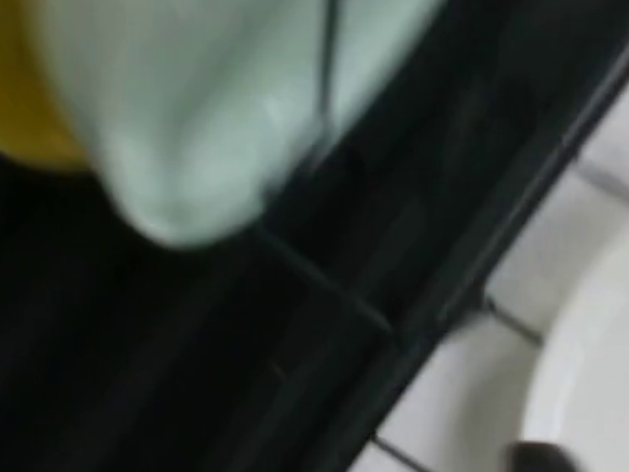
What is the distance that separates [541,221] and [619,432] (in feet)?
0.21

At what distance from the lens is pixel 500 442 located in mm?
278

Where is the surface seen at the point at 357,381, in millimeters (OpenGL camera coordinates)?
(12, -40, -277)

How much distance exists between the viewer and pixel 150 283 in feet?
0.91

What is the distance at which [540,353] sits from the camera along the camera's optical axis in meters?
0.28

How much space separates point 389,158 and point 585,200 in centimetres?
5.9

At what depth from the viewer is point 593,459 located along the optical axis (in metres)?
0.28

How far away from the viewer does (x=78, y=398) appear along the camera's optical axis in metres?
0.27

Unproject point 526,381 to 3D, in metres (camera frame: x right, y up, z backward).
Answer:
(0.060, -0.041, -0.284)

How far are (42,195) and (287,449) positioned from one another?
0.10m

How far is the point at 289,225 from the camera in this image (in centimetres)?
28.3

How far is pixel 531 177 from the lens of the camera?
292 millimetres

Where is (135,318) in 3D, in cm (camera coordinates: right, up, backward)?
(-4.9, -2.2, -27.5)

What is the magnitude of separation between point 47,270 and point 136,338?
0.101 feet

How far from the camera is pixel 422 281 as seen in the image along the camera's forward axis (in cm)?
28.4

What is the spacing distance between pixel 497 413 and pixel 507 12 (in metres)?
0.12

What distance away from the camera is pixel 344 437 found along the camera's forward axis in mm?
275

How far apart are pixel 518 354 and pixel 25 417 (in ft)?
0.45
